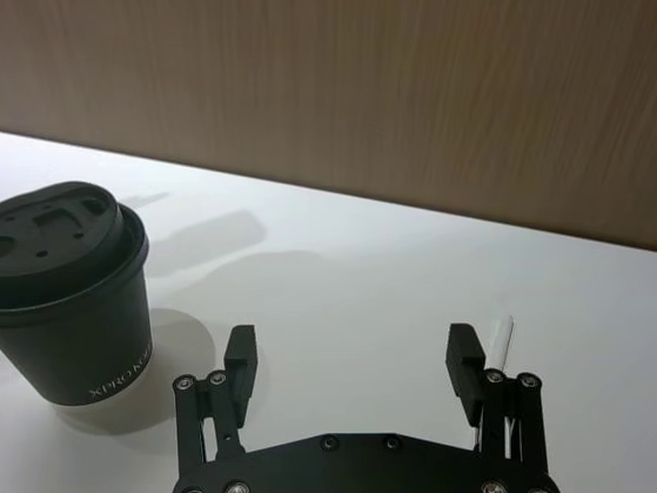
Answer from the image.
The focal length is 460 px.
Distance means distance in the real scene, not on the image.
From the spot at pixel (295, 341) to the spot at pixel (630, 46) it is 301 millimetres.
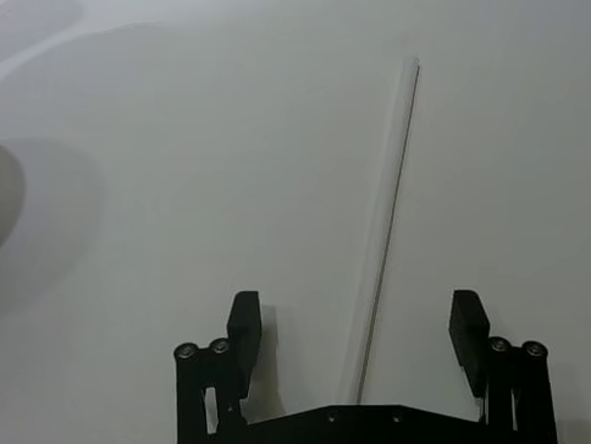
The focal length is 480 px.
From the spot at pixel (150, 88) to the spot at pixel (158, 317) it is 128 millimetres.
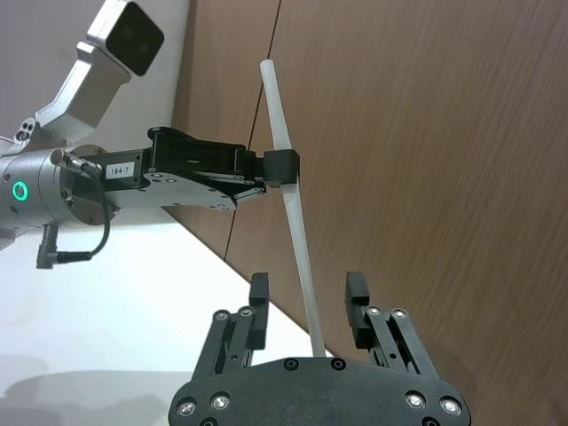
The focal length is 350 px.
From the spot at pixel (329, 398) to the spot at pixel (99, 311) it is 487 millimetres.
